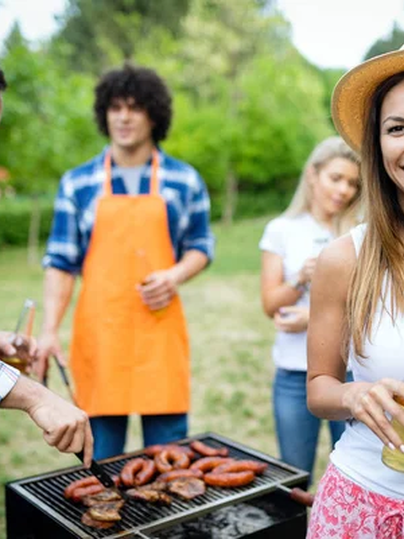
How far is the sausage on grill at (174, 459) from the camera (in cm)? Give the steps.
Edges: (154, 459), (190, 459)
Real size ≈ 16.8 cm
Size in pixels = 190 − 154 = 36 px
Focal length ≈ 630 px
Distance = focal length × real size ÷ size in pixels = 630 × 16.8 ÷ 36 = 294.0 cm
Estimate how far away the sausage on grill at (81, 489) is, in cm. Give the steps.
Edges: (64, 496), (99, 480)
Real size ≈ 15.4 cm
Size in pixels = √((99 − 64)² + (496 − 480)²) = 38 px
Distance = focal length × real size ÷ size in pixels = 630 × 15.4 ÷ 38 = 255.3 cm
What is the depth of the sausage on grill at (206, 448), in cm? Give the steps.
Edges: (189, 445), (227, 455)
Real size ≈ 19.2 cm
Size in pixels = √((227 − 189)² + (455 − 445)²) = 39 px
Distance = focal length × real size ÷ size in pixels = 630 × 19.2 ÷ 39 = 310.2 cm
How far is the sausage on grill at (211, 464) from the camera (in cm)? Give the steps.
Edges: (191, 469), (228, 457)
Real size ≈ 17.7 cm
Size in pixels = √((228 − 191)² + (469 − 457)²) = 39 px
Distance = focal length × real size ÷ size in pixels = 630 × 17.7 ÷ 39 = 285.9 cm
